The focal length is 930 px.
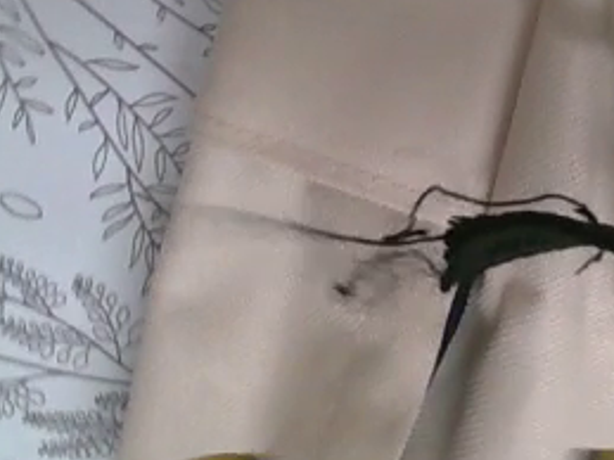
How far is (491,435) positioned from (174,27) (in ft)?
0.312

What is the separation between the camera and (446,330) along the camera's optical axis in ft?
0.523

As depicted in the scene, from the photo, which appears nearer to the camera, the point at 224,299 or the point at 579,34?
the point at 579,34

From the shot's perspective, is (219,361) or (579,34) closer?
(579,34)

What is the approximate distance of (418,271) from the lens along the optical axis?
0.525 ft

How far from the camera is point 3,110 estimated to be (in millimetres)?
177

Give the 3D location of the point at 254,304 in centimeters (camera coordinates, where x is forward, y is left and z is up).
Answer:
(17.0, 0.9, -1.3)

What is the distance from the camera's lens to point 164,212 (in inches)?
7.16

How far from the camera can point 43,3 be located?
17.5 centimetres

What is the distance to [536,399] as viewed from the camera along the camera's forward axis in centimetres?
15.9

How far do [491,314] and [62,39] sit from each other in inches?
3.69

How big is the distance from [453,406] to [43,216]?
0.276 ft

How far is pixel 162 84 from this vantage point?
17.8cm

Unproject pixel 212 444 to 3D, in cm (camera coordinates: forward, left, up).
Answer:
(17.5, 1.7, -3.9)

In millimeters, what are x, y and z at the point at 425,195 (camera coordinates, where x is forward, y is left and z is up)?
(159, -21, 6)

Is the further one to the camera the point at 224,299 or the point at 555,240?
the point at 224,299

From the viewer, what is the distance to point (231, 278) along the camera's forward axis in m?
0.171

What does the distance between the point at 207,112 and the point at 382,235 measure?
0.038 meters

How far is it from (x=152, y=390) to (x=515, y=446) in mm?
67

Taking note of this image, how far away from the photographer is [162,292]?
171mm
